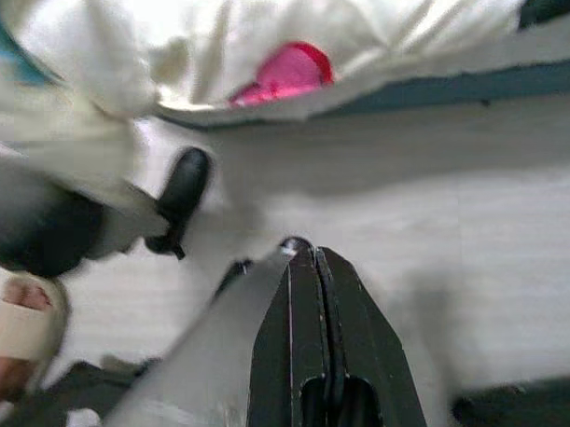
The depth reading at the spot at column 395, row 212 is sixty-six centimetres.
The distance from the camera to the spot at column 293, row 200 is sixty-seven centimetres.
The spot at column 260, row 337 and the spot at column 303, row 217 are fifty-nine centimetres apart.
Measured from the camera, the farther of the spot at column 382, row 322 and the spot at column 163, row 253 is the spot at column 163, row 253.
